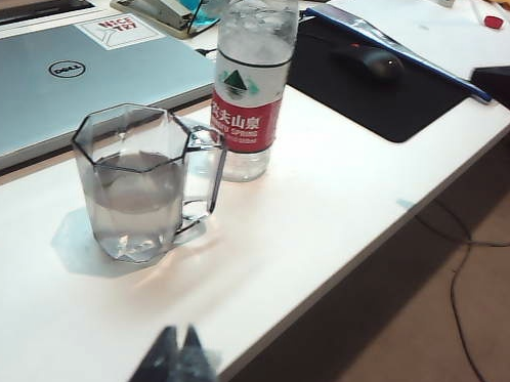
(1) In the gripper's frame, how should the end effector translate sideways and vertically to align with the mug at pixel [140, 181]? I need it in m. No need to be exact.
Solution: The alignment correction needed for the mug at pixel [140, 181] in the gripper's frame is 0.05 m left and 0.08 m down.
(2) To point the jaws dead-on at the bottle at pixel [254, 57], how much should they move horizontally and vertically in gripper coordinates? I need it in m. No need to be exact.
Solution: Aligning the claw with the bottle at pixel [254, 57] in the gripper's own frame takes 0.03 m right and 0.03 m down.
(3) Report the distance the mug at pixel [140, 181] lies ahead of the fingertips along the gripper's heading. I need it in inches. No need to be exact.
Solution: The mug at pixel [140, 181] lies ahead of the gripper tips, along the gripper axis, by 8 in.
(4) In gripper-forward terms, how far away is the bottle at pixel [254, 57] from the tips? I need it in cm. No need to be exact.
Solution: Along the gripper's pointing direction, the bottle at pixel [254, 57] lies ahead of the fingertips by 30 cm.
